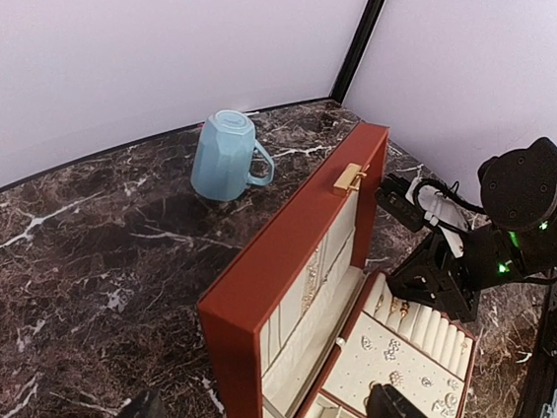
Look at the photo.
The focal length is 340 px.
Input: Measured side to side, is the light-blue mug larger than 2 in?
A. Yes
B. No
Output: A
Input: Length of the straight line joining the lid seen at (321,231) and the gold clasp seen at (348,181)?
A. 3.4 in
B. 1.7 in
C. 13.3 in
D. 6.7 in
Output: B
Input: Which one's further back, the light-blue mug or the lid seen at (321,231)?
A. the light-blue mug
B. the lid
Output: A
